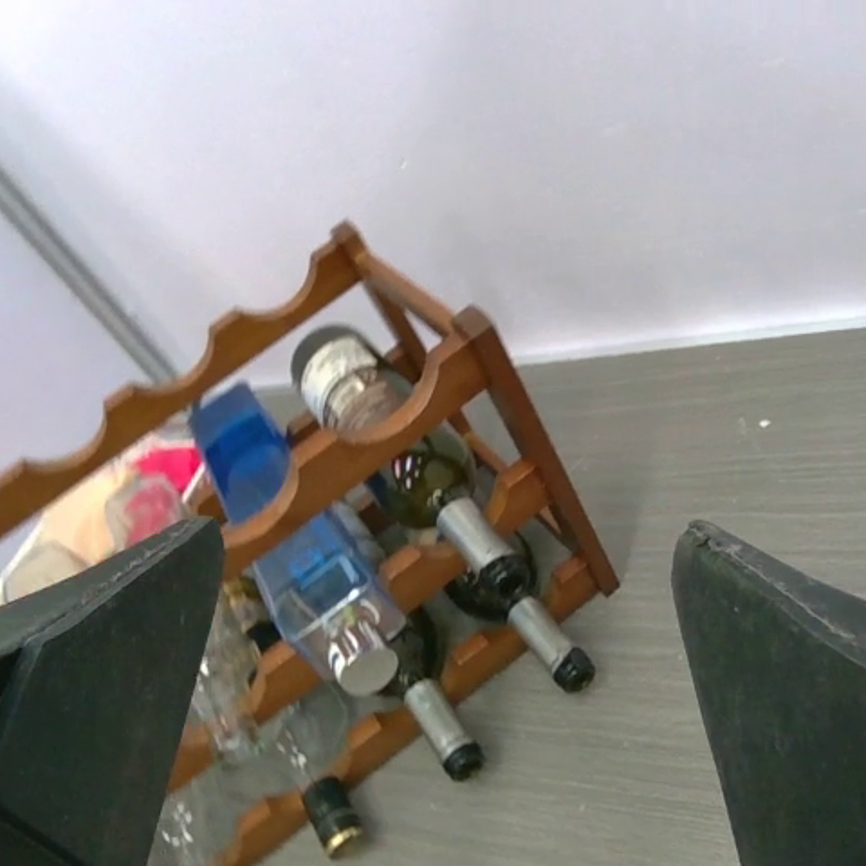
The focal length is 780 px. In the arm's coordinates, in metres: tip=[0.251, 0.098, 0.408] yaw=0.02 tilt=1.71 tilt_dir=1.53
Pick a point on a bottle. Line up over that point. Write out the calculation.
Bottle: at (350, 386)
Going straight down, the gripper lands: below the image
Gap right in the image: about -0.160 m
Gap up in the image: about 0.352 m
Image right, in the arm's axes = (cos(yaw), sin(yaw)) = (cos(0.02), sin(0.02)) = (1.000, 0.020)
Image up, in the arm's axes = (-sin(yaw), cos(yaw)) = (-0.020, 1.000)
Move = gap right * image right + gap up * image up = -0.160 * (1.000, 0.020) + 0.352 * (-0.020, 1.000) = (-0.167, 0.349) m
Goal = tip + move = (0.251, 0.098) + (-0.167, 0.349) = (0.084, 0.447) m
Distance to move = sqrt((-0.167)^2 + 0.349^2) = 0.387 m
Lined up already (within 0.02 m)? 0.387 >= 0.02, so no
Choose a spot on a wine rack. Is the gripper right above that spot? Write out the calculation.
Wine rack: at (457, 368)
Going straight down, the gripper lands: below the image
Gap right in the image: about -0.055 m
Gap up in the image: about 0.253 m
Image right, in the arm's axes = (cos(yaw), sin(yaw)) = (cos(0.02), sin(0.02)) = (1.000, 0.020)
Image up, in the arm's axes = (-sin(yaw), cos(yaw)) = (-0.020, 1.000)
Move = gap right * image right + gap up * image up = -0.055 * (1.000, 0.020) + 0.253 * (-0.020, 1.000) = (-0.060, 0.252) m
Goal = tip + move = (0.251, 0.098) + (-0.060, 0.252) = (0.191, 0.350) m
Distance to move = sqrt((-0.060)^2 + 0.252^2) = 0.259 m
Lined up (within 0.02 m)? 0.259 >= 0.02, so no
